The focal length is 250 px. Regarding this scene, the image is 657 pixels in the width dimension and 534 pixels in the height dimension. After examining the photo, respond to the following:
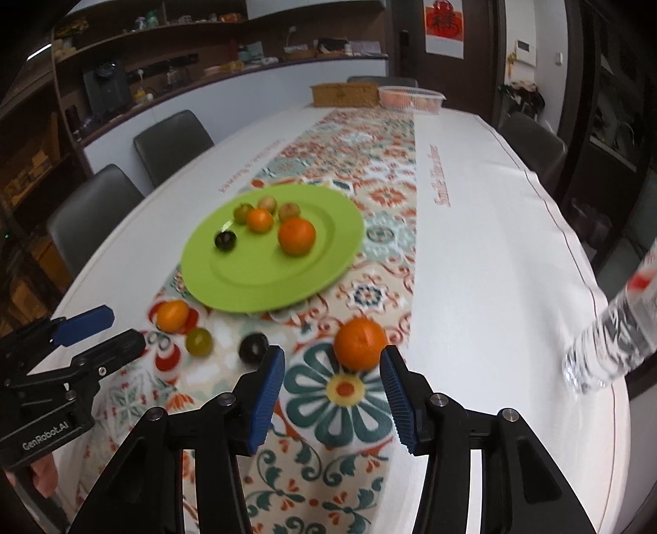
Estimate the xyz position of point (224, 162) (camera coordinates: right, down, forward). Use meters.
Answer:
(-0.256, -0.288, 0.516)

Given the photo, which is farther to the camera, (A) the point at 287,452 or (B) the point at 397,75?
(B) the point at 397,75

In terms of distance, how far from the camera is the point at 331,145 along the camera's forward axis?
50.0 cm

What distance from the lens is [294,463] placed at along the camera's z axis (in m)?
0.144

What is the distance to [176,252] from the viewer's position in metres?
0.308

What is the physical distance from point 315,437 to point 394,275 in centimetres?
16.6

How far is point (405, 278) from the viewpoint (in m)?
0.244

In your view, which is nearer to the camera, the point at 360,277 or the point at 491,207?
the point at 360,277

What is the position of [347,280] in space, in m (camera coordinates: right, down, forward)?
(0.015, -0.002, 0.248)

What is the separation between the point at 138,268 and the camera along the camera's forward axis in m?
0.299

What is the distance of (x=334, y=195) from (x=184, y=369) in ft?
0.874

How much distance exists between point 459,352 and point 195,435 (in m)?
0.198

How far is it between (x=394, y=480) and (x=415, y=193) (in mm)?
352

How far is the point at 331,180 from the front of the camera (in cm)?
38.7

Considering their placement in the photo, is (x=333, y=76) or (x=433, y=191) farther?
(x=333, y=76)

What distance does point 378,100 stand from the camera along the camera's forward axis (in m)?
0.785

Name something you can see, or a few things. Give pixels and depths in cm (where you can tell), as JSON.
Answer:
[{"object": "green fruit", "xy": [199, 341], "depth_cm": 19.1}, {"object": "green plate", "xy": [255, 287], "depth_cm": 23.9}, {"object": "clear water bottle", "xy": [612, 336]}, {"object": "large orange", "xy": [360, 344], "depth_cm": 17.0}, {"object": "dark plum", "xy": [253, 347], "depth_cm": 18.6}]

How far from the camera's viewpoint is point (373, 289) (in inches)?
9.39
